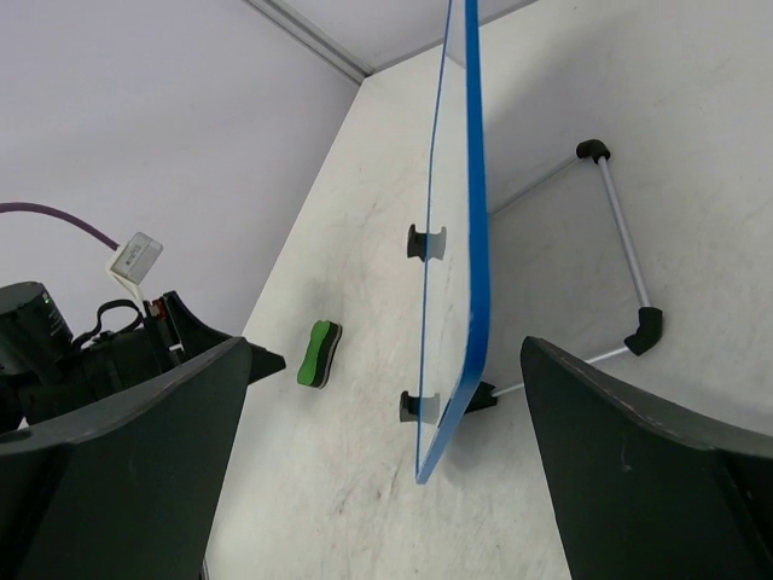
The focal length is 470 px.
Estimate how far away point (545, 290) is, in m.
0.307
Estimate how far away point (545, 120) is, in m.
0.375
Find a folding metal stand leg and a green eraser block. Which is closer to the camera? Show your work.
Folding metal stand leg: pixel (594, 150), depth ~ 31.0 cm
Green eraser block: pixel (326, 332), depth ~ 49.9 cm
Depths: 31.0 < 49.9
Closer to the camera: folding metal stand leg
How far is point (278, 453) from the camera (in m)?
0.515
